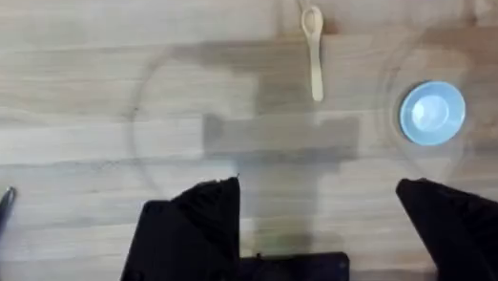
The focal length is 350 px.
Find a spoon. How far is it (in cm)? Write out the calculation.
Location: (312, 19)
Edges: (312, 7), (312, 95)
Size in pixels = 95 - 7 = 88 px
Real size ≈ 10.1 cm
Distance = focal length · real size / size in pixels = 350 · 10.1 / 88 = 40.2 cm
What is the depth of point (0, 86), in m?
0.43
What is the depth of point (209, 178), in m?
0.45
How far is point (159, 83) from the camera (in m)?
0.43
